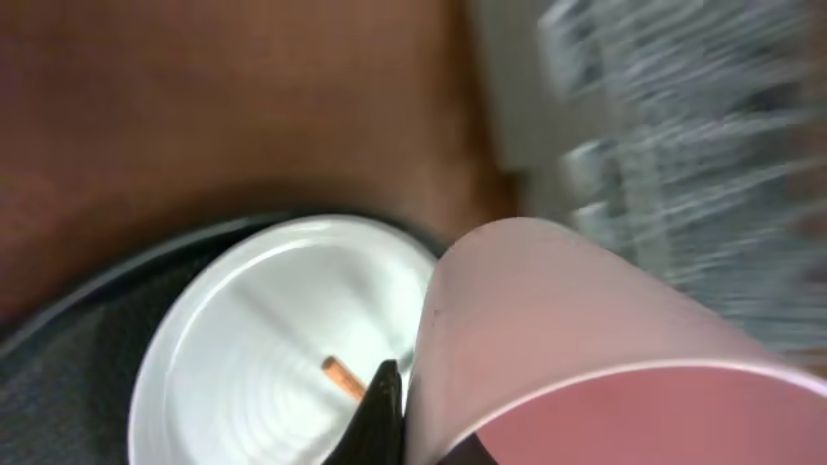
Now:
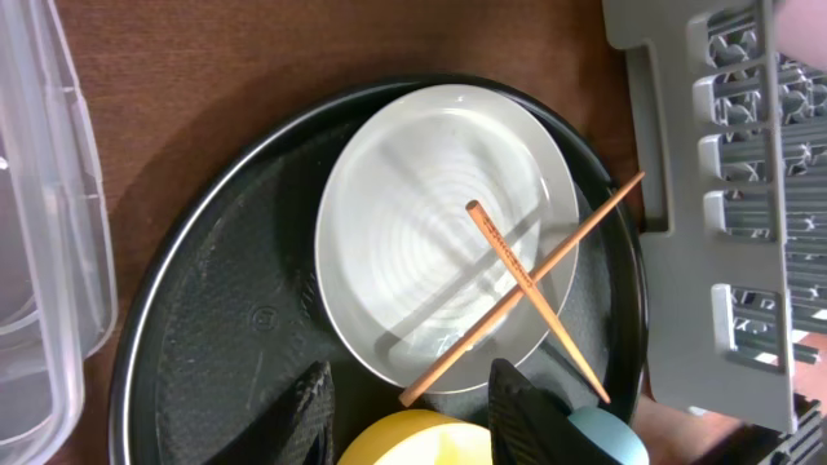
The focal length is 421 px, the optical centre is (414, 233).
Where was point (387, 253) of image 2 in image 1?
[240, 409]
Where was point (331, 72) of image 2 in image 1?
[180, 203]
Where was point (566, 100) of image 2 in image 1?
[456, 219]
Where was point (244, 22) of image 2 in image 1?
[67, 150]
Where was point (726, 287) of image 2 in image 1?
hidden
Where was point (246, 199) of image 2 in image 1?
[43, 362]
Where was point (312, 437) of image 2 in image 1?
on the gripper
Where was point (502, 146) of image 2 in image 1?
[383, 274]
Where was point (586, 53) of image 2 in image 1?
[475, 173]
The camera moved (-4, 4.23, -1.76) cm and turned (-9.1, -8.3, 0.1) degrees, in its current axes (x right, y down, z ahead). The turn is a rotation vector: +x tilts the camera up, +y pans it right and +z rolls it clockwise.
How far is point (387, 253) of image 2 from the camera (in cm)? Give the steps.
Same point in image 1: (240, 409)
Lens distortion: small
Without the rotation = (240, 409) rotated by (9.1, 8.3, -0.1) degrees = (315, 329)
Disparity in y = 329 - 253 = 76 px
Pixels from centre = 329 - 233 = 96 px
Depth = (focal length × move down - pixels from centre × move ahead) / disparity = (421 × 4.23 - 96 × (-1.76)) / 76 = (1780.83 - (-168.96)) / 76 = 1949.79 / 76 = 25.7 cm
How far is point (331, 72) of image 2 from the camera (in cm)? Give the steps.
Same point in image 1: (180, 203)
Lens distortion: small
Without the rotation = (180, 203) rotated by (9.1, 8.3, -0.1) degrees = (250, 139)
Disparity in x = 250 - 331 = -81 px
Pixels from centre = 250 - 414 = -164 px
Depth = (focal length × move right - pixels from centre × move ahead) / disparity = (421 × (-4) - (-164) × (-1.76)) / (-81) = (-1684 - 288.64) / (-81) = -1972.64 / (-81) = 24.4 cm
